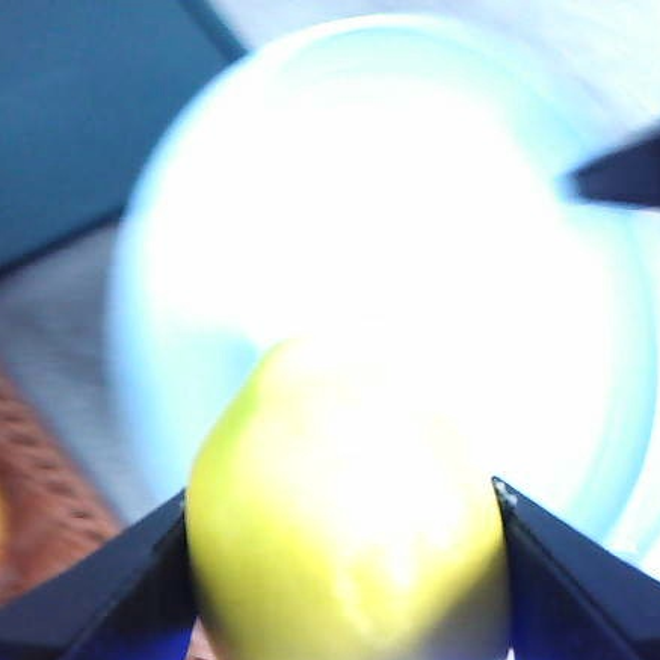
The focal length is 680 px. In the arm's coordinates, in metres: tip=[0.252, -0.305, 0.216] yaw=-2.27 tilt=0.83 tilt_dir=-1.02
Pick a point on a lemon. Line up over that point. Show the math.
Lemon: pixel (345, 542)
Where the gripper would land: (347, 502)
Gap right in the image ≈ -0.013 m
Gap up in the image ≈ -0.014 m
Image right, in the arm's axes = (cos(yaw), sin(yaw)) = (cos(-2.27), sin(-2.27)) = (-0.644, -0.765)
Image up, in the arm's axes = (-sin(yaw), cos(yaw)) = (0.765, -0.644)
Move = gap right × image right + gap up × image up = -0.013 × (-0.644, -0.765) + (-0.014) × (0.765, -0.644) = (-0.002, 0.019) m
Target = tip + move = (0.252, -0.305) + (-0.002, 0.019) = (0.250, -0.286) m
Length of the move = √((-0.002)² + 0.019²) = 0.019 m
Lined up before moving (within 0.02 m)? 0.019 < 0.02, so yes
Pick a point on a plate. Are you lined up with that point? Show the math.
Plate: pixel (384, 243)
Where the gripper would land: (347, 502)
Gap right in the image ≈ 0.031 m
Gap up in the image ≈ 0.101 m
Image right, in the arm's axes = (cos(yaw), sin(yaw)) = (cos(-2.27), sin(-2.27)) = (-0.644, -0.765)
Image up, in the arm's axes = (-sin(yaw), cos(yaw)) = (0.765, -0.644)
Move = gap right × image right + gap up × image up = 0.031 × (-0.644, -0.765) + 0.101 × (0.765, -0.644) = (0.057, -0.089) m
Target = tip + move = (0.252, -0.305) + (0.057, -0.089) = (0.309, -0.394) m
Length of the move = √(0.057² + (-0.089)²) = 0.106 m
Lined up (within 0.02 m)? 0.106 ≥ 0.02, so no
